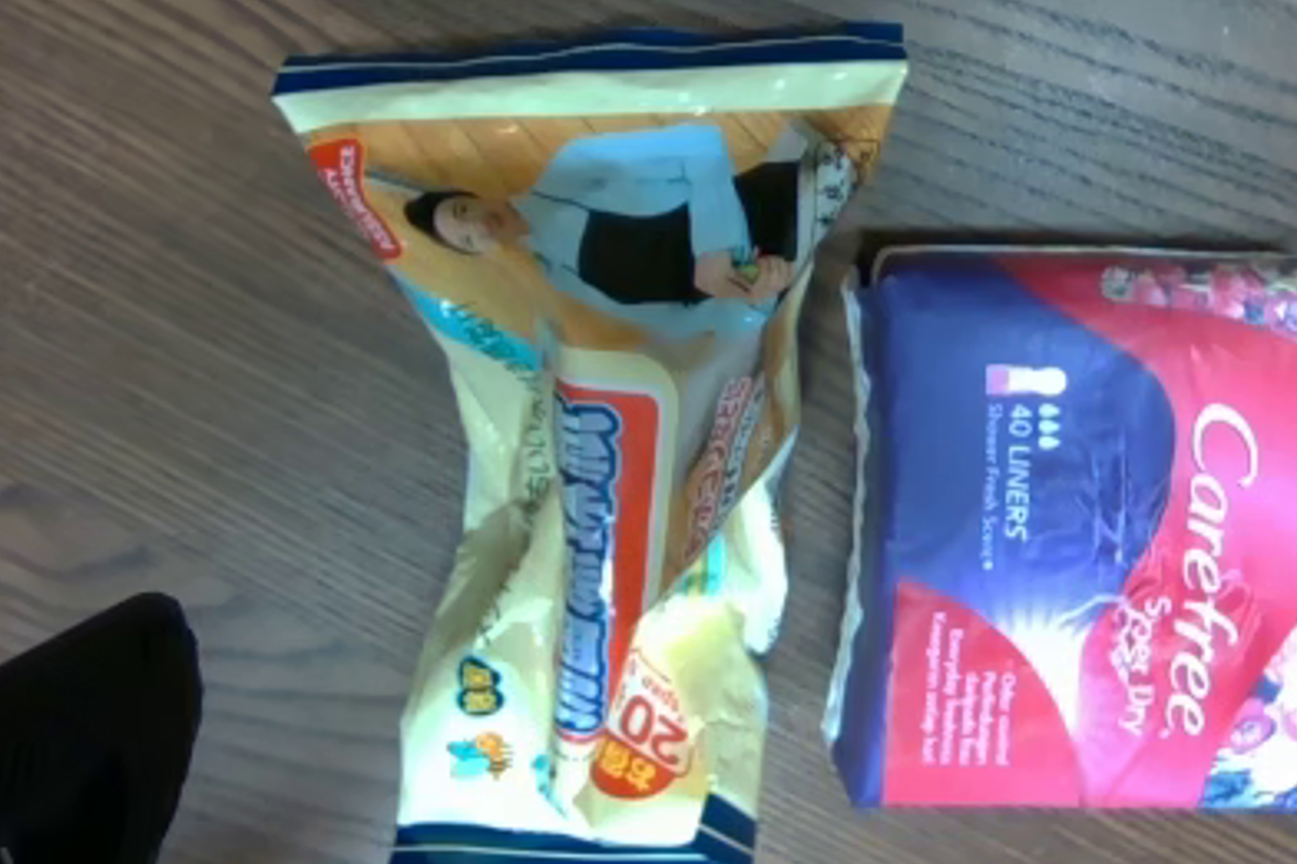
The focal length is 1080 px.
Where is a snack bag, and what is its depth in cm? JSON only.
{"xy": [590, 190], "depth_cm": 21.8}
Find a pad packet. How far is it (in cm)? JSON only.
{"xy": [1143, 412], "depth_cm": 22.7}
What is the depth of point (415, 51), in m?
0.276
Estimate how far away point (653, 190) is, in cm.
21.7
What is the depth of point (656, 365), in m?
0.207
